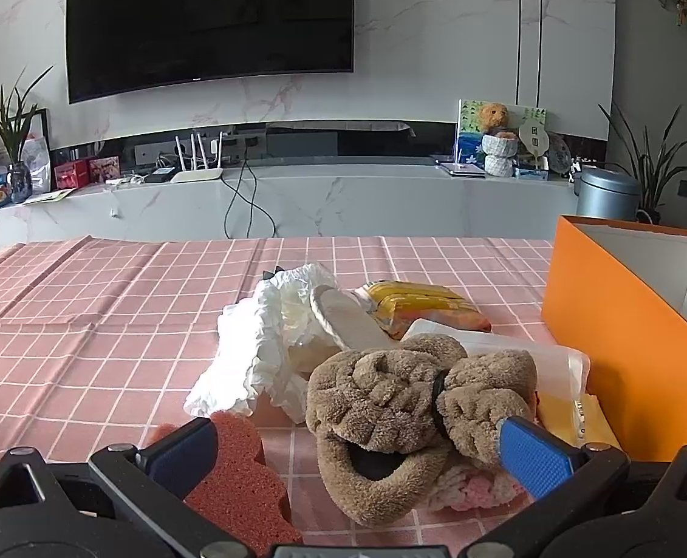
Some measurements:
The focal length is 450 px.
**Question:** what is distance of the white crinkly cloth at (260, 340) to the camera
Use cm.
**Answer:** 31.7

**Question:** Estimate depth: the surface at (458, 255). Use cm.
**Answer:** 64.1

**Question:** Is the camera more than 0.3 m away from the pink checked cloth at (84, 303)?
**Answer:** yes

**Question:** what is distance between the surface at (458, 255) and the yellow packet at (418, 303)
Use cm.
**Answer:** 23.6

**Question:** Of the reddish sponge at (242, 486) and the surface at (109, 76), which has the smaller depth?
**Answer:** reddish sponge at (242, 486)

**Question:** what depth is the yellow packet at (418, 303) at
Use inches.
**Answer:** 17.0

